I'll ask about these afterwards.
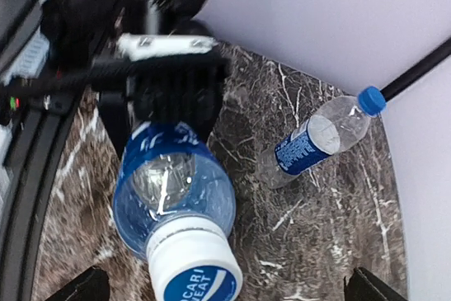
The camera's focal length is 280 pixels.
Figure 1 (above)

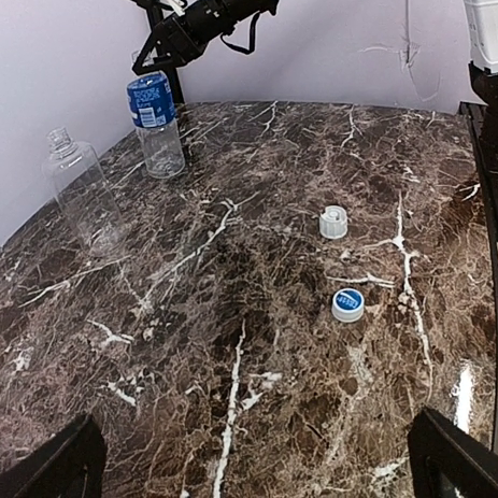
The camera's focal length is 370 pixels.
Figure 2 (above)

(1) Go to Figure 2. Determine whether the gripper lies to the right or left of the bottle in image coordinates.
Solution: Right
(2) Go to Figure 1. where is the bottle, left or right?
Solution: Right
